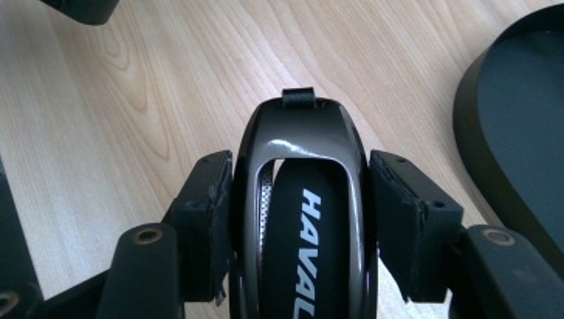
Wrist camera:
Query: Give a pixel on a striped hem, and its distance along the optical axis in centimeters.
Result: Not in the image.
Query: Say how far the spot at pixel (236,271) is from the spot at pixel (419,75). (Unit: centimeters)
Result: 20.3
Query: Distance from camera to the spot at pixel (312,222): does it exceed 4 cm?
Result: Yes.
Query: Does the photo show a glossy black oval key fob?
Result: Yes.
